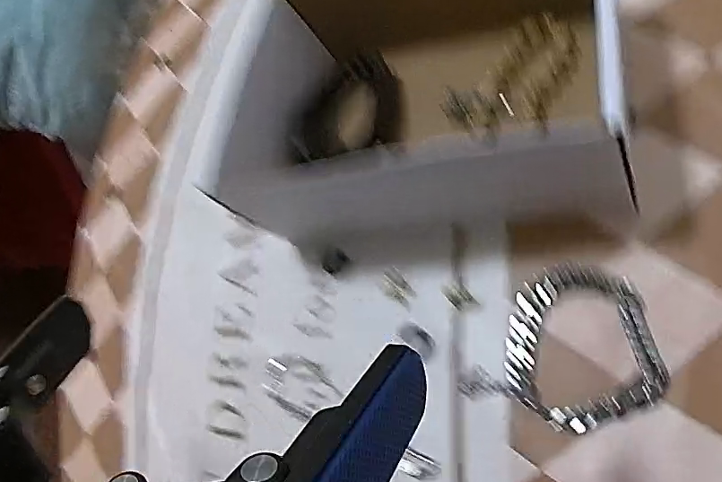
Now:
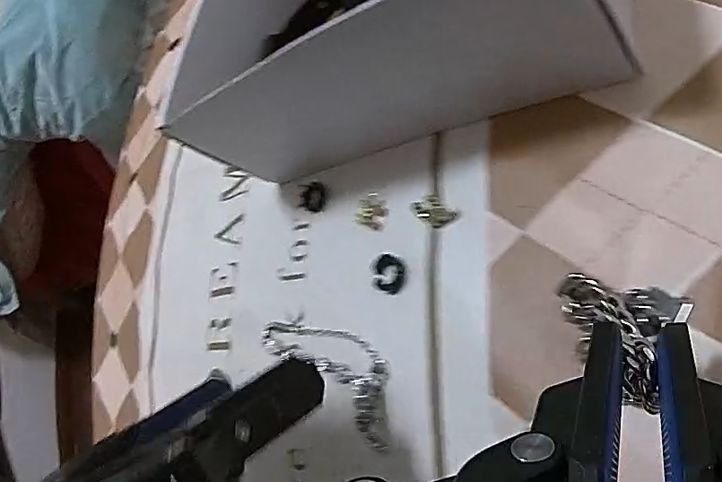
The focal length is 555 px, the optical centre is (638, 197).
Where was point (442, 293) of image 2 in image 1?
[466, 368]
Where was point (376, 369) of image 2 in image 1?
hidden
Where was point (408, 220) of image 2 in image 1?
[435, 301]
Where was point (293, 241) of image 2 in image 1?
[313, 299]
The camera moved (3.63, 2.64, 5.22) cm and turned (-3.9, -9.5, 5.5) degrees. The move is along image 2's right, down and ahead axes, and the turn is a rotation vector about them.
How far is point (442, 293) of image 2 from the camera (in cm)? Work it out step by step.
Match in image 1: (466, 368)
Lens distortion: too large to triangulate
Depth ≈ 17.5 cm
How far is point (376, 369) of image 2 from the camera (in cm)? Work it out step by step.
Match in image 1: hidden, so can't triangulate
Depth ≈ 17.3 cm
